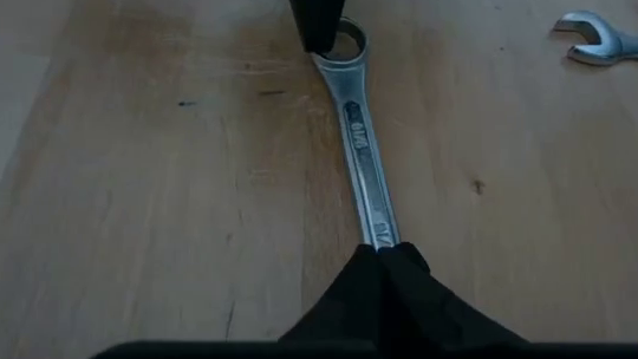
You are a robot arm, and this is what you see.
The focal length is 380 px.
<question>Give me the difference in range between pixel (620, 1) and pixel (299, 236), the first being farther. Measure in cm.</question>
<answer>About 6.7 cm</answer>
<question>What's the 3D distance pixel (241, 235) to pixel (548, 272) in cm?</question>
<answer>About 8.6 cm</answer>
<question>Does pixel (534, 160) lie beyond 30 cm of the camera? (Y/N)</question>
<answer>N</answer>
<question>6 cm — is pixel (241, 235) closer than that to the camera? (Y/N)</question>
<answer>N</answer>
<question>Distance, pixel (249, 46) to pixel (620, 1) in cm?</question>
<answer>About 16.7 cm</answer>
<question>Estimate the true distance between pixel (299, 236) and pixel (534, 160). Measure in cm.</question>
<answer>About 8.1 cm</answer>
